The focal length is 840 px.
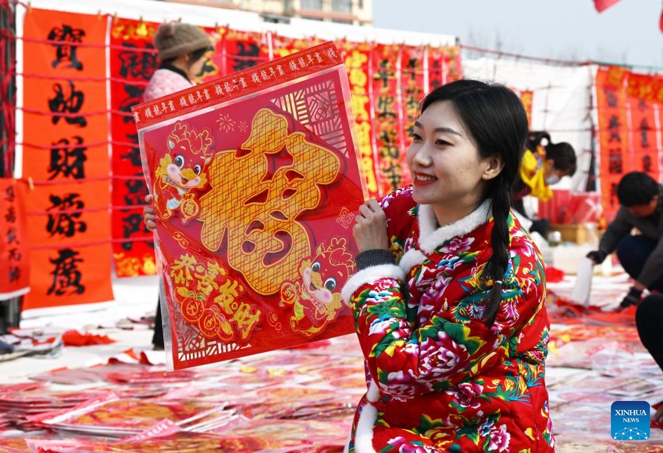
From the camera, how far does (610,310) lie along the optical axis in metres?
5.14

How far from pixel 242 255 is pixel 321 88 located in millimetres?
428

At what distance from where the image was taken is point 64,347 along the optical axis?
436 cm

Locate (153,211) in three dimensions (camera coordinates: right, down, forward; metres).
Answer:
(-0.43, -0.04, 2.03)

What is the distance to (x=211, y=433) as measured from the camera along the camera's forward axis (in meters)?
2.69

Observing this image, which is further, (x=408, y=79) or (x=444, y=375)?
(x=408, y=79)

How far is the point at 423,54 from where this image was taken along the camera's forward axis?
8086 millimetres

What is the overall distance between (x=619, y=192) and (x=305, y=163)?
2891 millimetres

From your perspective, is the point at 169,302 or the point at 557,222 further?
the point at 557,222

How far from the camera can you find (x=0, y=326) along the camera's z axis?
4594 mm

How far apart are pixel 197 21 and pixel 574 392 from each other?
4248mm

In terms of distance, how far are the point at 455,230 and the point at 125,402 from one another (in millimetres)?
1922

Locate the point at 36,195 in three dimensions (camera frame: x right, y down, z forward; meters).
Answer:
(-1.88, -0.20, 5.38)

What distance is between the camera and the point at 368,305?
1.55m

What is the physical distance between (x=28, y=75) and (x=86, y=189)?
32.1 inches

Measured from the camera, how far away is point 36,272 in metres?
5.34

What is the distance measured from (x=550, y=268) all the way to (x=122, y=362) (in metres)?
4.36

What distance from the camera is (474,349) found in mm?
1479

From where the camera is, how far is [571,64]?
9.92 m

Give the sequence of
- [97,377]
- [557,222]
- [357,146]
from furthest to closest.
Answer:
[557,222] > [97,377] > [357,146]

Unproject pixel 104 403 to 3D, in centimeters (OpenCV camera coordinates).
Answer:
(-82, 64, 306)

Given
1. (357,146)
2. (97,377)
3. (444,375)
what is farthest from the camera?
(97,377)

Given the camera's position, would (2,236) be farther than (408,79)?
No
